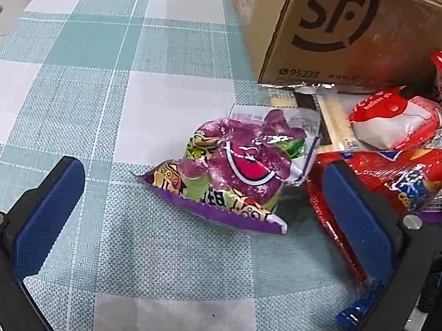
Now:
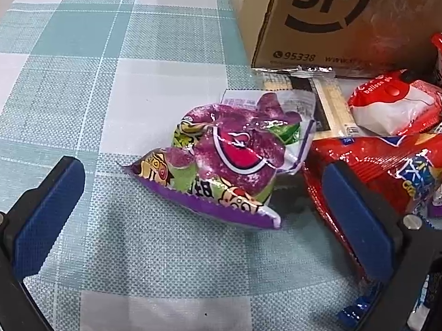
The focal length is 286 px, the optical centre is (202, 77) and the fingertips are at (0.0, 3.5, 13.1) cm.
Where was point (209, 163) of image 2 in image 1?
[221, 175]
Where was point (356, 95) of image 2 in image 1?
[357, 111]
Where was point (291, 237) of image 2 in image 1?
[294, 244]
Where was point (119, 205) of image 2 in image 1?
[132, 212]
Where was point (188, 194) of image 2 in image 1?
[202, 203]
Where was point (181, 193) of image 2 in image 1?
[195, 201]
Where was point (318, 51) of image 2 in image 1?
[322, 68]
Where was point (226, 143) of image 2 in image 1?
[238, 156]
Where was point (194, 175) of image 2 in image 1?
[207, 186]
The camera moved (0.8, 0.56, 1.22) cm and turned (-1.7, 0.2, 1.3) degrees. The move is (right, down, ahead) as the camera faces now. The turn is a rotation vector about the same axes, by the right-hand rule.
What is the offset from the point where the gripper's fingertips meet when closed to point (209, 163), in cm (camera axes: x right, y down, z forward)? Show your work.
In image 1: (221, 175)
Lens distortion: too large to triangulate
Depth ≈ 14.1 cm
Right of the camera ≈ 0.3 cm
Down from the camera ≈ 4.4 cm
Offset = (right, down, depth) - fingertips = (0.3, 4.4, 14.1) - (0.0, 3.5, 13.1) = (0.3, 0.9, 1.0) cm
Is that point where the fingertips would close? maybe
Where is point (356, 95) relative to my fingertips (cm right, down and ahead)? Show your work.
In image 1: (357, 111)
Lens distortion: too large to triangulate
Depth ≈ 24.3 cm
Right of the camera ≈ 14.7 cm
Down from the camera ≈ 1.8 cm
Offset = (right, down, depth) - fingertips = (14.7, 1.8, 24.3) - (0.0, 3.5, 13.1) = (14.7, -1.7, 11.2) cm
Is that point where the fingertips would close? no
